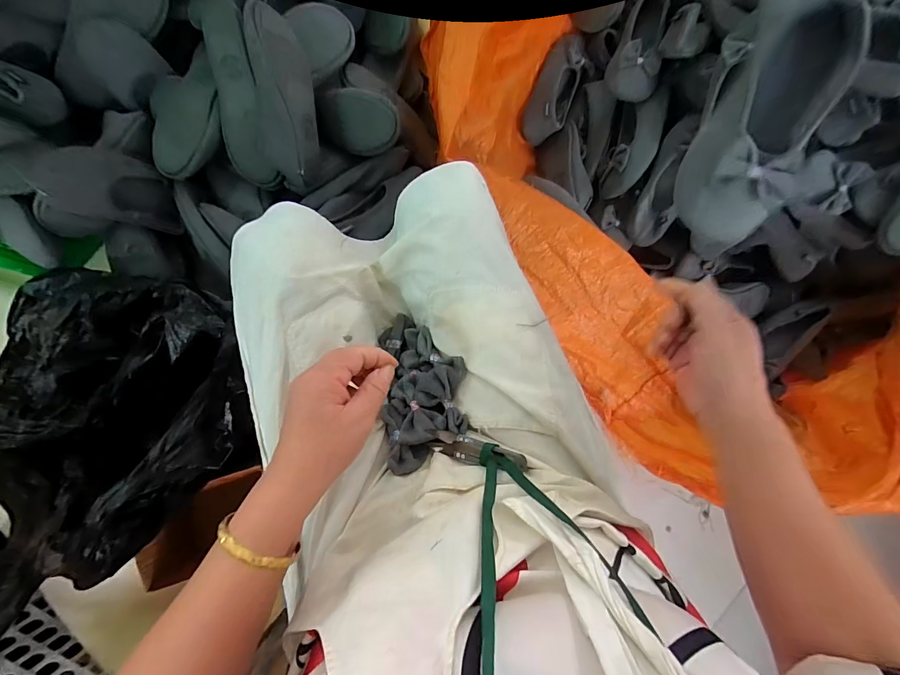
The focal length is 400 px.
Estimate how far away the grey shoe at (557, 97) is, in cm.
82.5
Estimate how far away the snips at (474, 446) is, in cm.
39.1
